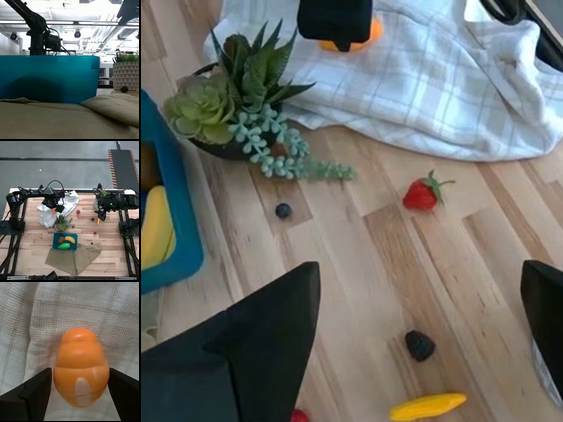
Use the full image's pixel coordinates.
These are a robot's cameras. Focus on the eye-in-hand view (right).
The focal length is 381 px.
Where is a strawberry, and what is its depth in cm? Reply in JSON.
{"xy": [419, 193], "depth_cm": 37.1}
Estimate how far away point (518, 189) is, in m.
0.398
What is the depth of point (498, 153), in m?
0.400
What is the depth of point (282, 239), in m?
0.377
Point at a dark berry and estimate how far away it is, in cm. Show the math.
Position in the image: (418, 345)
Opposite edges: (406, 333), (429, 356)
Apparent size = √((429 - 406)² + (356 - 333)²) = 33 px
Real size ≈ 2.8 cm
Depth = focal length · real size / apparent size = 381 · 2.8 / 33 = 32.3 cm
